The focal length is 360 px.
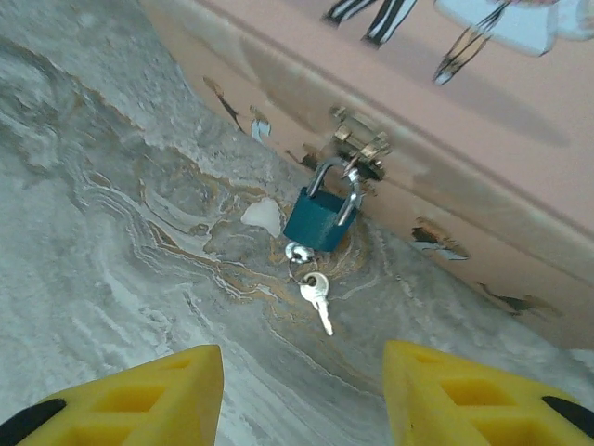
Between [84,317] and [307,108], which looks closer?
[307,108]

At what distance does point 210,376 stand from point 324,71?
87 millimetres

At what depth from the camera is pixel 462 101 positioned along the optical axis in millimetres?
99

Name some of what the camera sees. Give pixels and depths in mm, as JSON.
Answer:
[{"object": "small teal padlock", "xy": [318, 218], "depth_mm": 149}, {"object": "pink tin", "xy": [483, 111], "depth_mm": 98}, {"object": "clasp", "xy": [358, 149], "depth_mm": 121}]

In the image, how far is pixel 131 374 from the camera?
0.074 metres

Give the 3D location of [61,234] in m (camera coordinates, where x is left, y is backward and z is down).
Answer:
(0.124, -0.189, 0.006)

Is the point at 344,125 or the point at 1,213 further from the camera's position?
the point at 1,213

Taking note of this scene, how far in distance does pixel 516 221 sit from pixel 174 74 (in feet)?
0.647

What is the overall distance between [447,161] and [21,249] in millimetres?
209

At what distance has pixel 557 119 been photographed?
96 millimetres

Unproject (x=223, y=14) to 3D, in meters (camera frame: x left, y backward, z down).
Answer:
(0.024, -0.114, -0.066)

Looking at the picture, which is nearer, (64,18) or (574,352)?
(574,352)

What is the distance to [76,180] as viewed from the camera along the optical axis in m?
0.198

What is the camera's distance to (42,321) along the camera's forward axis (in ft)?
0.578

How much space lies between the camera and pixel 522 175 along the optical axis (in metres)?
0.092

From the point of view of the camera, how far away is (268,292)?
0.173m

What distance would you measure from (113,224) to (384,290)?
142 millimetres

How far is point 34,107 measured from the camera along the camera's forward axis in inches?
8.42
